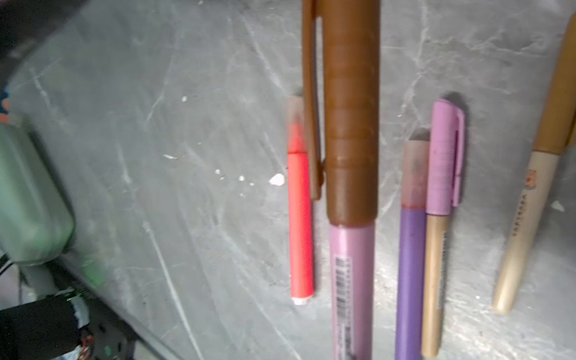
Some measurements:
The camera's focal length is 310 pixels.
> What distance separates point (88, 187) from the camera?
about 0.410 m
> Say which is nearer to the lens: point (119, 10) or the red pen @ (300, 227).
the red pen @ (300, 227)
> How far back from the lens is the golden-brown cap @ (570, 83)?
about 0.122 m
> Give me the range from the camera to point (539, 107).
about 0.137 m
> Tell me the distance between the camera and the purple pen @ (411, 285).
about 0.164 m
> Pick the farther one: the pink pen @ (349, 276) or point (131, 40).
point (131, 40)
> Can you tell how far point (484, 133) is from the camera?
about 0.152 m
> Given point (55, 137) and the pink cap @ (445, 155), return the one closer to the camera.
the pink cap @ (445, 155)
